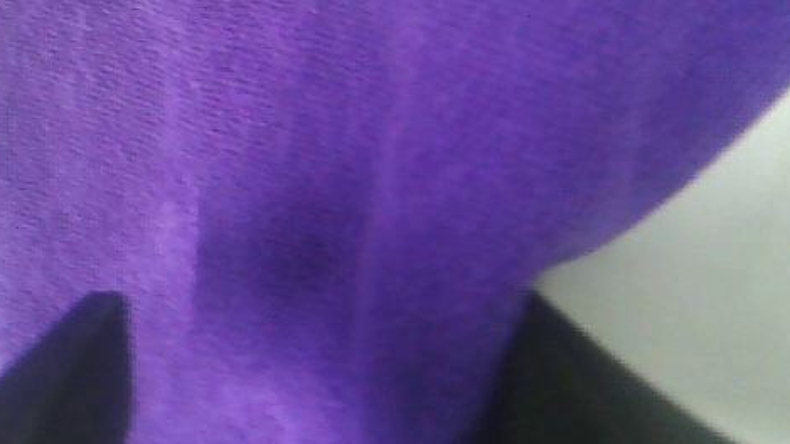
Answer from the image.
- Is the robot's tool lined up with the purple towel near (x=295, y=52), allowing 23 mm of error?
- no
